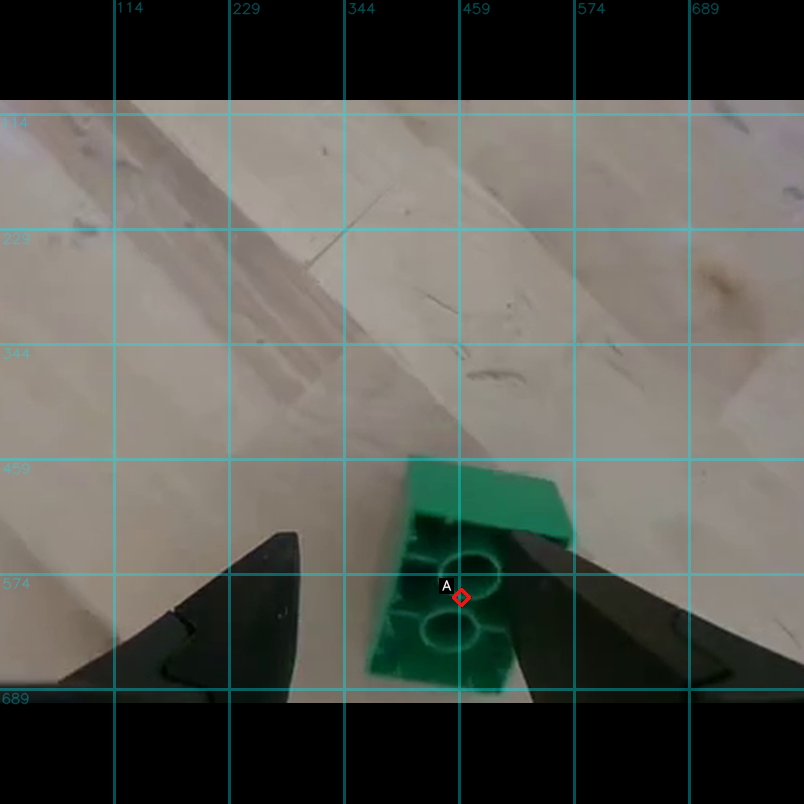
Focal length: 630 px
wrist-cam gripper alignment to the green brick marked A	0.016 m right; 0.021 m down
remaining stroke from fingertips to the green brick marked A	0.019 m
